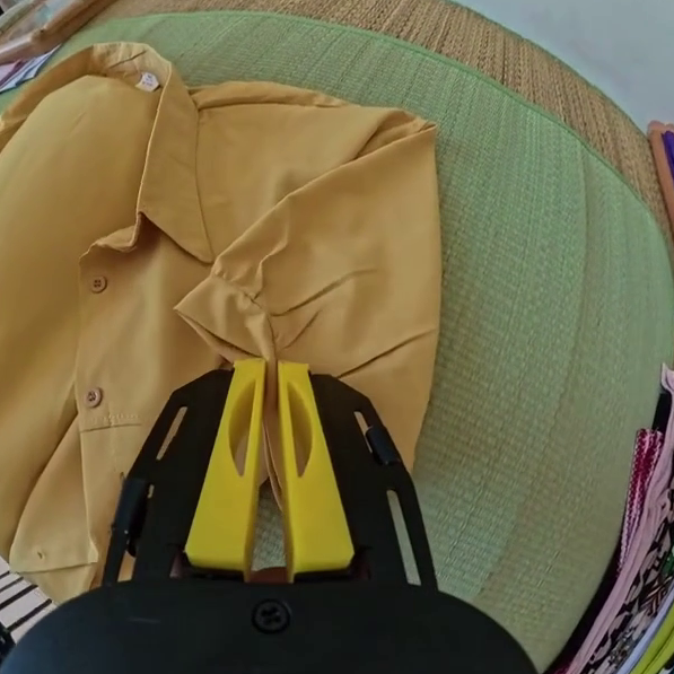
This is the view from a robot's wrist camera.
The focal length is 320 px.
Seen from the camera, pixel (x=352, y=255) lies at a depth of 0.199 m.
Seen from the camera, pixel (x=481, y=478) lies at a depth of 0.201 m.
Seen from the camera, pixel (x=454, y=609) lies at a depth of 0.044 m.
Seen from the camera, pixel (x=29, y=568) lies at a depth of 0.115 m.
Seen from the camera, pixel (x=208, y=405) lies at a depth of 0.087 m.
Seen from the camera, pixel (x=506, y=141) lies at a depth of 0.270 m.
